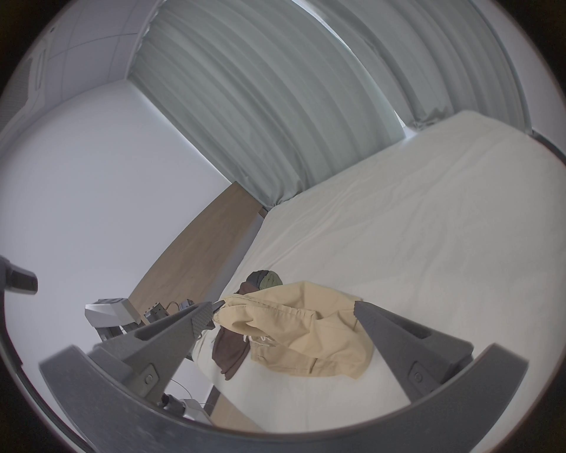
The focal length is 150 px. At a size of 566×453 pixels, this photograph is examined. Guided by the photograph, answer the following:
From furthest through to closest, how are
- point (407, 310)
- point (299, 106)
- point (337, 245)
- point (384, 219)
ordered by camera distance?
1. point (299, 106)
2. point (337, 245)
3. point (384, 219)
4. point (407, 310)

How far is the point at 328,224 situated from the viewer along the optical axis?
74.1 centimetres

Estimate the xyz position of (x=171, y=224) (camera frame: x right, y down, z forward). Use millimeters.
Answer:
(-841, -22, 1001)

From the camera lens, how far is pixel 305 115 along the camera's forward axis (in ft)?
3.086

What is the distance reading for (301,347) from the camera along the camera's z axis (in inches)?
12.85

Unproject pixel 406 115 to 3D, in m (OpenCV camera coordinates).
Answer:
(0.822, -0.745, 0.694)

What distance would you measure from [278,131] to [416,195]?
1059mm

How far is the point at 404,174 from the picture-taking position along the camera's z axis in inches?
22.73

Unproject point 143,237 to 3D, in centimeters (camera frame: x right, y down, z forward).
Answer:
(-95.8, 7.1, 82.4)

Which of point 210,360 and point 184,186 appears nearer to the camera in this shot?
point 210,360

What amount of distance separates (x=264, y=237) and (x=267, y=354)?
0.840m

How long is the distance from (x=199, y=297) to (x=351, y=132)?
1.556 m

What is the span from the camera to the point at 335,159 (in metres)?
1.104

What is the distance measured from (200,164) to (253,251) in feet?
3.365

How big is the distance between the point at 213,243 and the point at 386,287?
1.127m

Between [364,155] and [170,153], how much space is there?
167.5 cm

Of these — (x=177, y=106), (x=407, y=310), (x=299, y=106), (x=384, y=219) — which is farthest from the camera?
(x=177, y=106)

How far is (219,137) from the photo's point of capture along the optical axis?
3.980ft

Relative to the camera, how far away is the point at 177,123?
1156 mm

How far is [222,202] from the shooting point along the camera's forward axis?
1.304 meters

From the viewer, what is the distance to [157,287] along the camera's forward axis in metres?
0.746

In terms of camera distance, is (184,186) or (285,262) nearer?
(285,262)

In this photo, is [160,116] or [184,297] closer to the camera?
[184,297]
